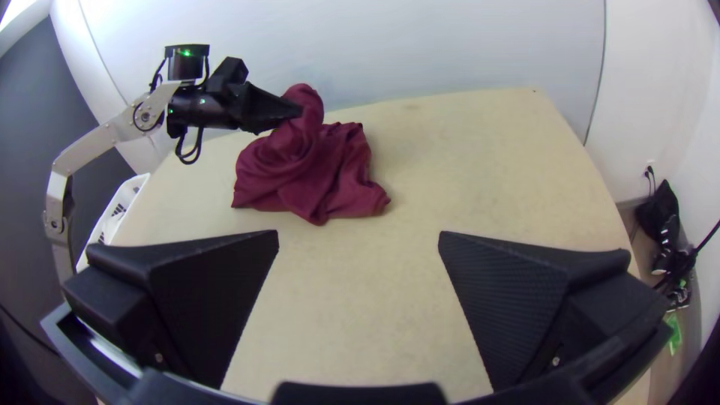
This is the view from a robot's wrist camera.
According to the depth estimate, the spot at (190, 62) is twenty-nine centimetres from the camera.
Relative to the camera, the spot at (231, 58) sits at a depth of thirty-two centimetres.
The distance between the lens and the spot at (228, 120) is thirty-one centimetres.
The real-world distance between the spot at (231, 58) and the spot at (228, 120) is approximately ten centimetres.
